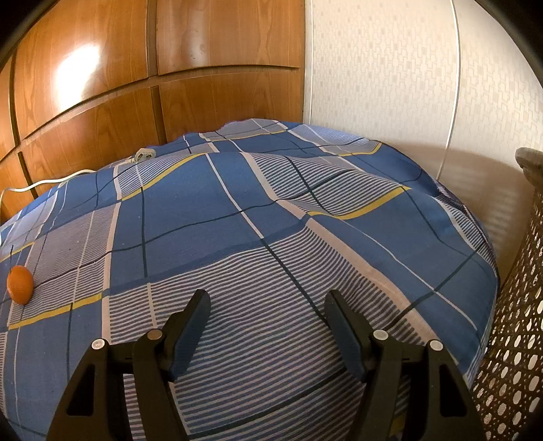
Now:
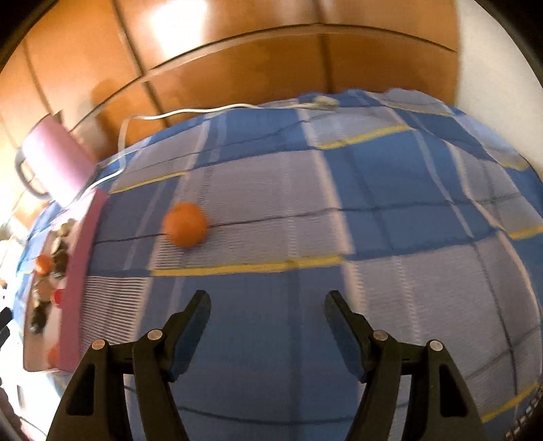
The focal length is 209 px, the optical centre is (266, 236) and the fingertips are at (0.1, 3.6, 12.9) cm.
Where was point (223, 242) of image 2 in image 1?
[42, 296]
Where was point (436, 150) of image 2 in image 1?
[231, 165]
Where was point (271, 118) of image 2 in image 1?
[98, 179]
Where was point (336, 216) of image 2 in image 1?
[109, 258]
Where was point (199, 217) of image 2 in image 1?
[27, 279]
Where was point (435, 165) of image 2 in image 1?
[224, 179]
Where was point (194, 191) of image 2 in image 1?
[34, 257]
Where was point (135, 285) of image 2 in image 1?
out of view
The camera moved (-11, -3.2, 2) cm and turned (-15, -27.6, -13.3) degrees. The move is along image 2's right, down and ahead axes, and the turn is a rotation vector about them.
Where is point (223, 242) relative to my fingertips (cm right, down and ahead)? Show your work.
In image 1: (42, 296)
Lens distortion: too large to triangulate
Estimated depth ≈ 17.8 cm
Right of the camera ≈ -3.8 cm
Down from the camera ≈ 0.4 cm
Offset = (right, down, depth) - fingertips = (-3.8, 0.4, 17.8) - (0.1, 3.6, 12.9) = (-3.9, -3.2, 4.9) cm
Would the fingertips close on that exact spot? no
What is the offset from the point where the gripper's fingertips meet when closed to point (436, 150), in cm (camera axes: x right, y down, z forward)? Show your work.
In image 1: (231, 165)
Lens distortion: too large to triangulate
Estimated depth ≈ 16.5 cm
Right of the camera ≈ 19.6 cm
Down from the camera ≈ -9.9 cm
Offset = (right, down, depth) - fingertips = (19.6, -9.9, 16.5) - (0.1, 3.6, 12.9) = (19.5, -13.5, 3.6) cm
Would the fingertips close on that exact spot? no
